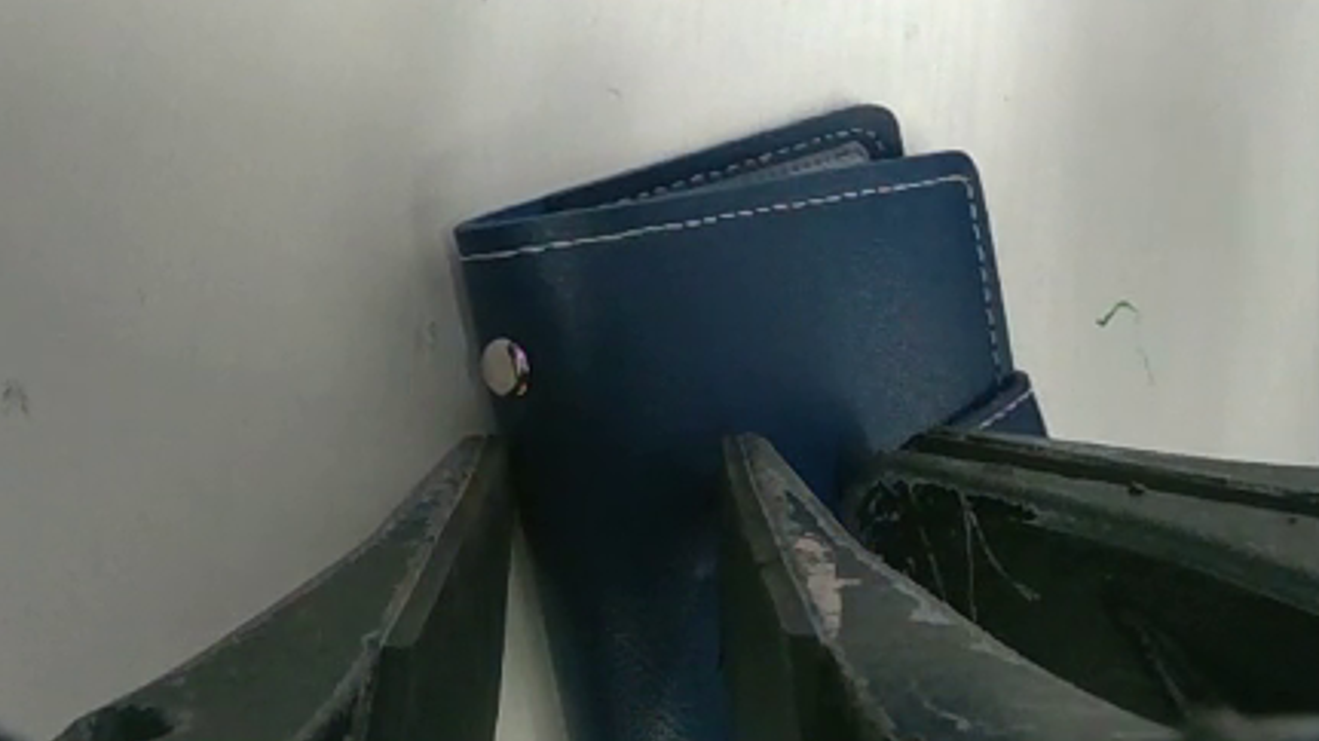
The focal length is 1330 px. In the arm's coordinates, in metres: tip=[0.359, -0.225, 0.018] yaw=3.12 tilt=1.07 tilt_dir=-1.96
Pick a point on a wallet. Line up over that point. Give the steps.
Wallet: at (745, 289)
Where the gripper would land: (609, 465)
Gap right in the image ≈ 0.017 m
Gap up in the image ≈ 0.020 m
Image right, in the arm's axes = (cos(yaw), sin(yaw)) = (cos(3.12), sin(3.12)) = (-1.000, 0.022)
Image up, in the arm's axes = (-sin(yaw), cos(yaw)) = (-0.022, -1.000)
Move = gap right * image right + gap up * image up = 0.017 * (-1.000, 0.022) + 0.020 * (-0.022, -1.000) = (-0.017, -0.020) m
Target = tip + move = (0.359, -0.225) + (-0.017, -0.020) = (0.342, -0.245) m
Length of the move = sqrt((-0.017)^2 + (-0.020)^2) = 0.026 m
Lined up before moving (within 0.02 m)? 0.026 >= 0.02, so no
